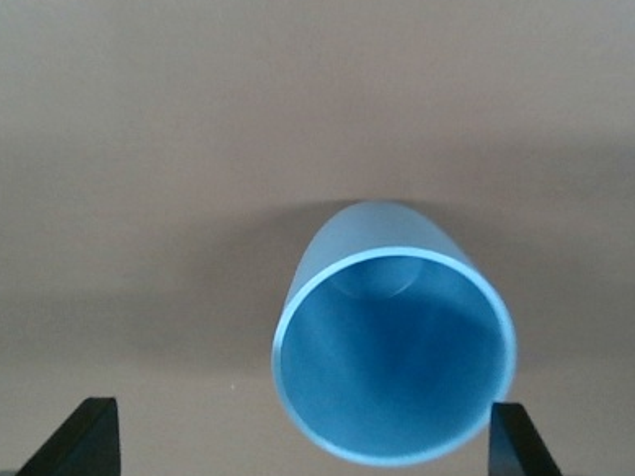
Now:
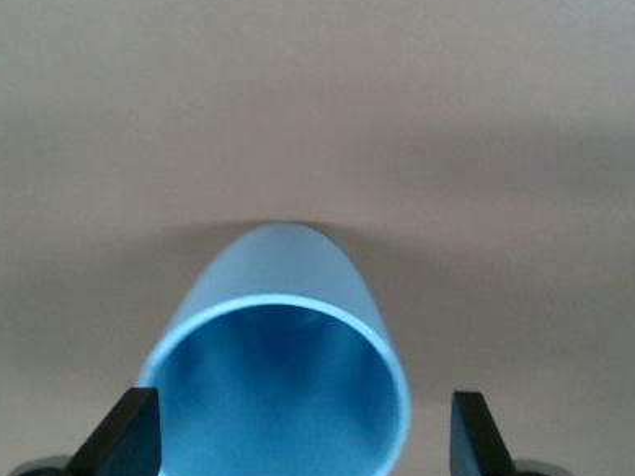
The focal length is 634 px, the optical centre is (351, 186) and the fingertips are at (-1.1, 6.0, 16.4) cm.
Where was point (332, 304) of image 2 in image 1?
[439, 254]
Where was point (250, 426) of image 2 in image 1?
[363, 375]
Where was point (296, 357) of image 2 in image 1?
[402, 313]
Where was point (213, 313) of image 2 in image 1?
[333, 269]
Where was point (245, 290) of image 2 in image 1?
[360, 247]
